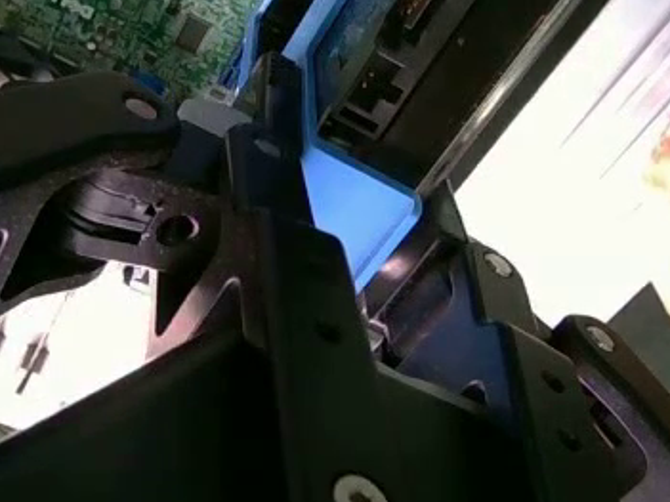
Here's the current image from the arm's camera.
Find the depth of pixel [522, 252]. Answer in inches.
Approx. 22.0 inches.
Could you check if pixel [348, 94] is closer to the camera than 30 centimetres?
Yes.
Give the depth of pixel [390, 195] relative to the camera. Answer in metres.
Approx. 0.137 metres.
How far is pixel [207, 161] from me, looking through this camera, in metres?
Approx. 0.113 metres.
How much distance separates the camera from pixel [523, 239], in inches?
Approx. 21.8 inches.
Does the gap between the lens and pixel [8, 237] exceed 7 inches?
No.
